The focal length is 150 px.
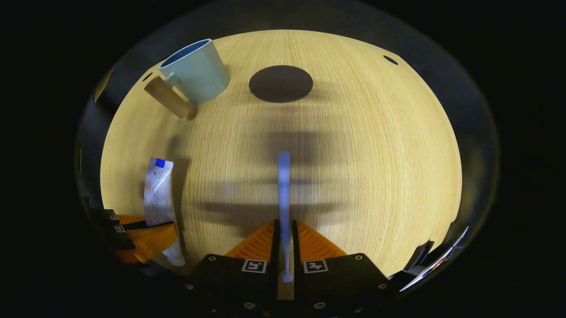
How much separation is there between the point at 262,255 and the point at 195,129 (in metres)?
0.169

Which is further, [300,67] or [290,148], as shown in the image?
[300,67]

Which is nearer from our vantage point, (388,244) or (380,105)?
(388,244)

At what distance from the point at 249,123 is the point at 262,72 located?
100 millimetres

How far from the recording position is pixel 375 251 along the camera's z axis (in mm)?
117

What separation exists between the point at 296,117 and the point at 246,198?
0.363 ft

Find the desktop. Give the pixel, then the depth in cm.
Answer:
(375, 154), 14.1 cm

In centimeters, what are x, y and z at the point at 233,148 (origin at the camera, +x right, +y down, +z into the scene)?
(-5.3, -1.8, 14.3)

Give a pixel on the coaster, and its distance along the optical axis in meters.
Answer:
(281, 84), 0.160 meters

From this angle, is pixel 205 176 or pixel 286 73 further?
pixel 286 73

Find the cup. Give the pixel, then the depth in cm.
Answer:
(195, 76), 10.8 cm

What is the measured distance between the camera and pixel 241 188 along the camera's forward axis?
135 mm

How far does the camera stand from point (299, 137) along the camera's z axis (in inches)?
5.73

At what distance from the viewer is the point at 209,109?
15.4 cm

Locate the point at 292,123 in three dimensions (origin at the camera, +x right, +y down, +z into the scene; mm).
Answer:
(10, -48, 149)

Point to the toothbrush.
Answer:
(283, 185)

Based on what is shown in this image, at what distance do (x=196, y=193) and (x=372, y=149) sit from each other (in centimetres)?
20.9

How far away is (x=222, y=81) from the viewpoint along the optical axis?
0.147 meters

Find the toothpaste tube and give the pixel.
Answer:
[157,190]

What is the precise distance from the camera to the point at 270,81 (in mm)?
161

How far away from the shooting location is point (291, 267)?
0.380 feet

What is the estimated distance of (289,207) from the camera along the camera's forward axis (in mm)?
131
